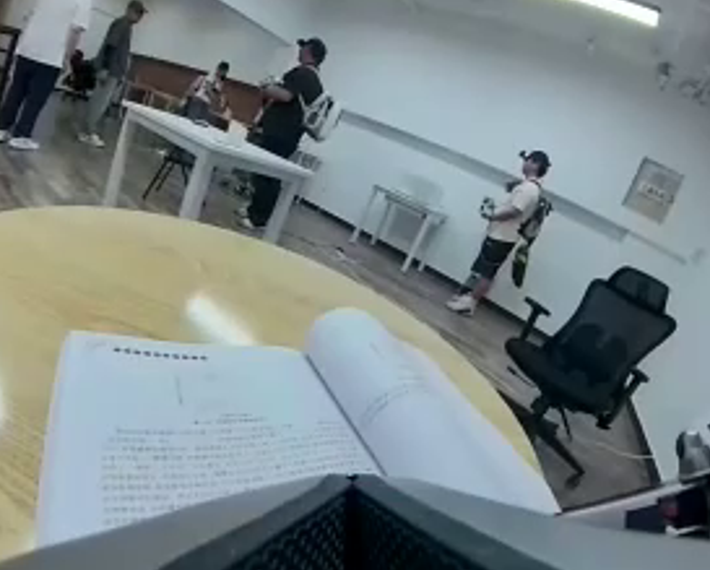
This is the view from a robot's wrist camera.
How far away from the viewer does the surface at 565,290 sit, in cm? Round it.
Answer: ~404 centimeters.
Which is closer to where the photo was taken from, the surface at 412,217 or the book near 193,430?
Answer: The book near 193,430.
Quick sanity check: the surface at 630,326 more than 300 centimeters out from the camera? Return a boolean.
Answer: False
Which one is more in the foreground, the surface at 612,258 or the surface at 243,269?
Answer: The surface at 243,269.
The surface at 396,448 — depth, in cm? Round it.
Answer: ~24 centimeters.
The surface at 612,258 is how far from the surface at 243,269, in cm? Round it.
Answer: ~439 centimeters.
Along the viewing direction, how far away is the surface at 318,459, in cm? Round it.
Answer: ~23 centimeters.
